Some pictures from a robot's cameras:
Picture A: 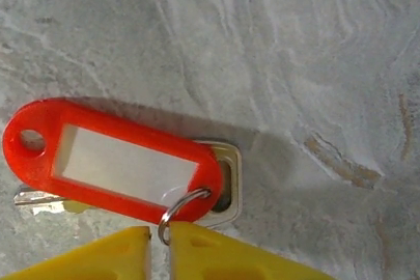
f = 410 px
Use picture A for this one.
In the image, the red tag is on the left.
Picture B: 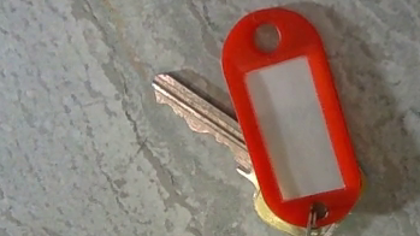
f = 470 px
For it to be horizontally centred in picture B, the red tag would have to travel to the left.
